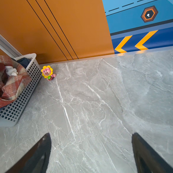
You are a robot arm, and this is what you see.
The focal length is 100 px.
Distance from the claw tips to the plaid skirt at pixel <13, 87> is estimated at 14.2 inches.
